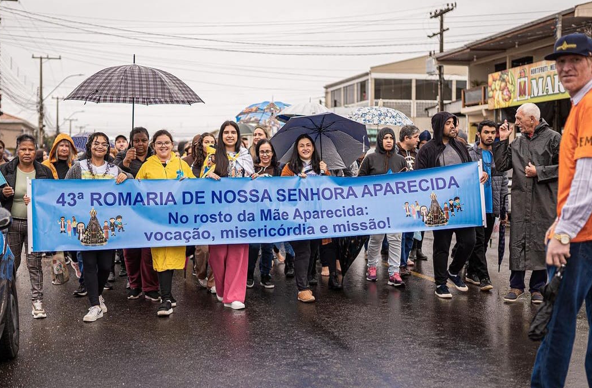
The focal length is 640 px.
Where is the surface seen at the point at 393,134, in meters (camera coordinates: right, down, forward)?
(1.24, -0.75, 8.13)

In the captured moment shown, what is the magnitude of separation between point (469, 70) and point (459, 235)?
3054cm

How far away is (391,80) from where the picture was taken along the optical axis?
57.8 meters

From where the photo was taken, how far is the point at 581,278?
139 inches

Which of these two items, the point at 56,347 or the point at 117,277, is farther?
the point at 117,277

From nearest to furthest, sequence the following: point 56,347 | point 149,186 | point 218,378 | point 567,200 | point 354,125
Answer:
point 567,200
point 218,378
point 56,347
point 149,186
point 354,125

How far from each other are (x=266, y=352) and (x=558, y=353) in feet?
8.09

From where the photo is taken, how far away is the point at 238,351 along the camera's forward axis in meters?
5.33

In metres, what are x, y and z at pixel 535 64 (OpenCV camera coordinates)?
(8.85, -4.78, 23.66)

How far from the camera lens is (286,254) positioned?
940 cm

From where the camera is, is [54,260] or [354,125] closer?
[54,260]

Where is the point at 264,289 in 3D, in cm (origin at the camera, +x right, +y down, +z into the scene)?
(-40, 121, 810)

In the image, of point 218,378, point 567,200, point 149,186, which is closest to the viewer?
point 567,200

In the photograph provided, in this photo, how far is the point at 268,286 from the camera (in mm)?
8215

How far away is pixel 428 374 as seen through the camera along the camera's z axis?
472 centimetres

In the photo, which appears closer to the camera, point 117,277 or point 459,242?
point 459,242

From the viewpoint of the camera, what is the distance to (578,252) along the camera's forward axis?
138 inches

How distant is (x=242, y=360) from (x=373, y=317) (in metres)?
1.85

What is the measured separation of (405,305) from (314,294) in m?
1.18

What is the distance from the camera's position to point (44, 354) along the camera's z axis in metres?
5.27

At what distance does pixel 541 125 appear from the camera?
6776 millimetres

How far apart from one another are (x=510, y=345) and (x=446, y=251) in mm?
2029

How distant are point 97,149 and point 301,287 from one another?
271 centimetres
